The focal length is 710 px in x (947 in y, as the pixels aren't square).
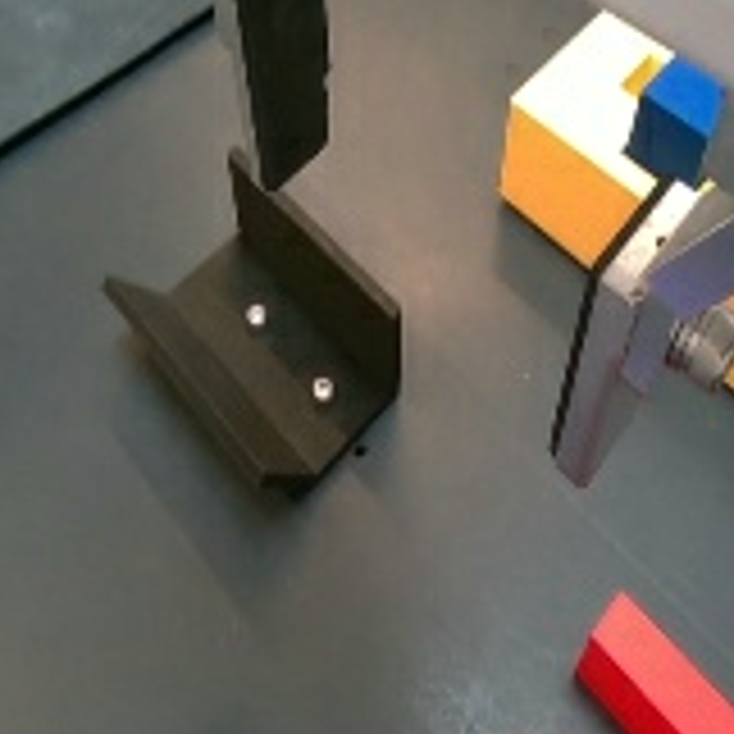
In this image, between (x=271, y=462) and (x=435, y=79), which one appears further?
(x=435, y=79)

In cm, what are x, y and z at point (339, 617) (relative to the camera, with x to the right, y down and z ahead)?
(-1.2, 8.2, 30.6)

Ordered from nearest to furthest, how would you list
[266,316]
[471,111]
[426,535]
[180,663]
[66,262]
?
[180,663] → [426,535] → [266,316] → [66,262] → [471,111]

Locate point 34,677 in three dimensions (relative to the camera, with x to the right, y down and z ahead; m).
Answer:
(-0.141, 0.099, 0.298)

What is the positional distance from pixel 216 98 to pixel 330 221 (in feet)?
0.38

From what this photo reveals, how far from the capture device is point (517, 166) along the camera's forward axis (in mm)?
399

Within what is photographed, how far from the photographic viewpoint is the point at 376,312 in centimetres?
32.9

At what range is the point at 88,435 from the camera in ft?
1.16

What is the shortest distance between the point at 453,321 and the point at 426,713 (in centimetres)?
15.9

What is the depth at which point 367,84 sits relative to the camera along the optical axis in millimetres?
476

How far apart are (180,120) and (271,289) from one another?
134 millimetres

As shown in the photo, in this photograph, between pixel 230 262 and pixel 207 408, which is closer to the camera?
pixel 207 408

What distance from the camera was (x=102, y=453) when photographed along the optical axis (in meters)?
0.35

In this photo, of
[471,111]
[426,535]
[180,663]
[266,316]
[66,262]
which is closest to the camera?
[180,663]

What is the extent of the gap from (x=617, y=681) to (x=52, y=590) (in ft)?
0.80

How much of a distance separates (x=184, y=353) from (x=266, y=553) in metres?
0.08

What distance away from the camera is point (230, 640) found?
303 mm

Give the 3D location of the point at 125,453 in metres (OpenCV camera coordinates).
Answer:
(-0.118, 0.032, 0.348)

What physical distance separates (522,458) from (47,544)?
0.22 metres

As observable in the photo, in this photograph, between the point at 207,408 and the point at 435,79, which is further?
the point at 435,79

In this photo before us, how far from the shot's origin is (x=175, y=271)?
0.40 meters

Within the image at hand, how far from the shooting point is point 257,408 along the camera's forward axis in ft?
1.14

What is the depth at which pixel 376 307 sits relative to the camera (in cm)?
32.7
